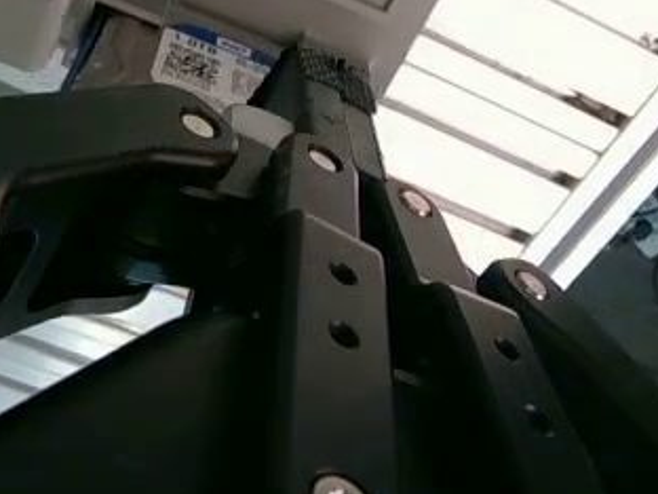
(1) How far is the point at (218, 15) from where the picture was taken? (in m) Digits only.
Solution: 0.358
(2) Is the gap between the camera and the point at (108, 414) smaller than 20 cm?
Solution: Yes
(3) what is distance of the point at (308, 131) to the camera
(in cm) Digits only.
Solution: 13.7
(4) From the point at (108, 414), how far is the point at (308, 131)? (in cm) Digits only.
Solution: 7.3
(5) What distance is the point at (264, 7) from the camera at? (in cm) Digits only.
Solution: 35.6
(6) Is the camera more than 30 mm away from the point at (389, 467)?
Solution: Yes
